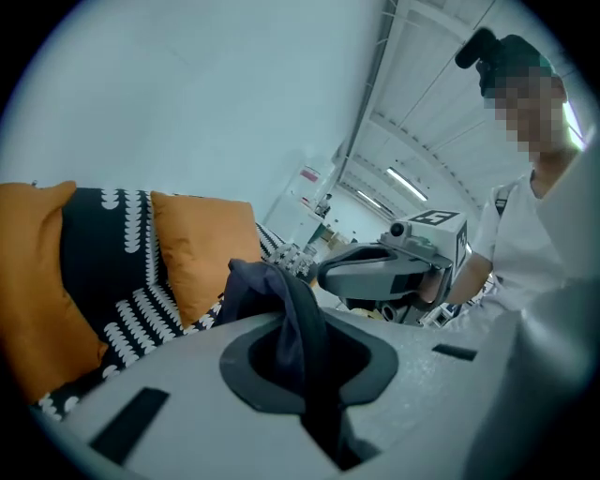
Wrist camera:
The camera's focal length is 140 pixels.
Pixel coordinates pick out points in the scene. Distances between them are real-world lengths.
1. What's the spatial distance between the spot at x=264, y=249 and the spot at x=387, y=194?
approx. 513.9 cm
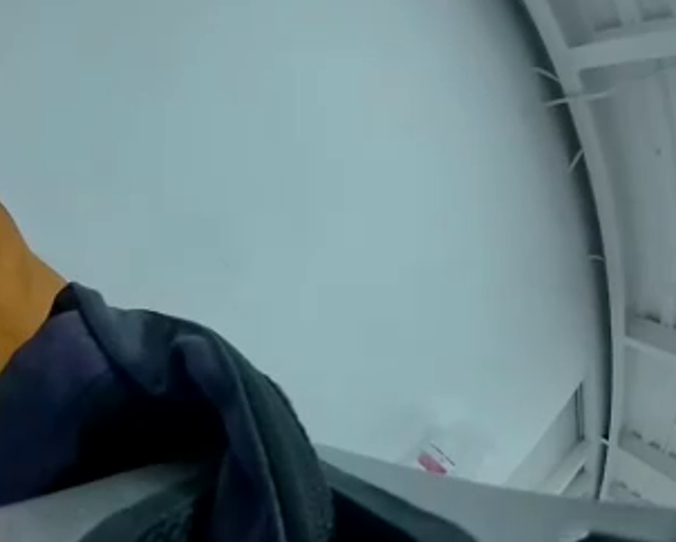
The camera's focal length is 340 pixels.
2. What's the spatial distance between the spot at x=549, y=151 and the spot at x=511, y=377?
approx. 122.6 cm
